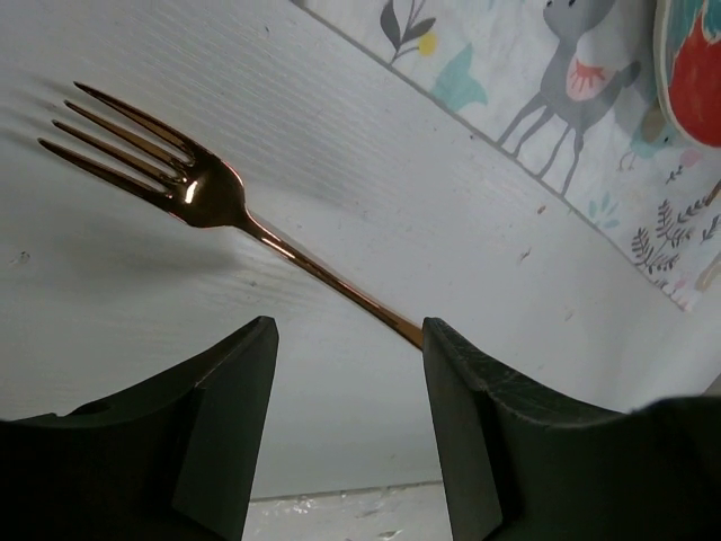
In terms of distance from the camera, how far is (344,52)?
13.9 centimetres

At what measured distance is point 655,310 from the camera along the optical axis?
1.215 ft

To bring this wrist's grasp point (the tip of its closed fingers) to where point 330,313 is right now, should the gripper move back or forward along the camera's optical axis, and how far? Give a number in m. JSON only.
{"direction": "forward", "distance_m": 0.046}

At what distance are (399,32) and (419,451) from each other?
257mm

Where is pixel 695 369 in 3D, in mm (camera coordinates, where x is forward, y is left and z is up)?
(537, -409, -114)

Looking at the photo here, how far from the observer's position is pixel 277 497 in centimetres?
24.9

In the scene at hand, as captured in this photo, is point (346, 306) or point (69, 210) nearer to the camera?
point (69, 210)

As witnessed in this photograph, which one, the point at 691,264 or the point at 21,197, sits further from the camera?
the point at 691,264

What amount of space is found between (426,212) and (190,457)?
0.462 feet

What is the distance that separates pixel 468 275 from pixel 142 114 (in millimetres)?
163

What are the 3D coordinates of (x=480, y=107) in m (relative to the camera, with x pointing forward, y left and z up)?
(0.175, -0.047, 0.067)

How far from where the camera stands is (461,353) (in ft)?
0.35

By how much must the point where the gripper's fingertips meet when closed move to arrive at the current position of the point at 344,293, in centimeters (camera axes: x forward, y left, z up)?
(4.3, 0.3, 0.9)

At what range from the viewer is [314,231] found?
169 millimetres

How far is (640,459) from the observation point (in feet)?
0.13

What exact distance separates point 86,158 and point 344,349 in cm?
13.2

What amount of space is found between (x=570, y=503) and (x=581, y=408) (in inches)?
0.93

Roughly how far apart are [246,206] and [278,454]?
0.14 metres

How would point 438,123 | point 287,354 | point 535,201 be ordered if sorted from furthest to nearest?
1. point 535,201
2. point 287,354
3. point 438,123

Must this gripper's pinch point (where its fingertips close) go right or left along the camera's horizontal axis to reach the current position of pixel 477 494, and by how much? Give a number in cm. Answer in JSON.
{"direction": "right", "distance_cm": 2.7}

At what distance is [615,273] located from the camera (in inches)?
11.90

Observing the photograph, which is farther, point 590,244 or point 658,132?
point 590,244

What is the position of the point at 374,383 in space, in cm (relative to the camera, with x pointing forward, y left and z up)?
(23.8, -0.6, -5.8)

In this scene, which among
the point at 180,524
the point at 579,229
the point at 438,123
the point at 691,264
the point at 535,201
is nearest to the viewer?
the point at 180,524

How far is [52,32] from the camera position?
0.342 ft

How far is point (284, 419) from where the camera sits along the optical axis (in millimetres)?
218

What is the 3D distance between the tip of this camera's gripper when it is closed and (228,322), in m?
0.05
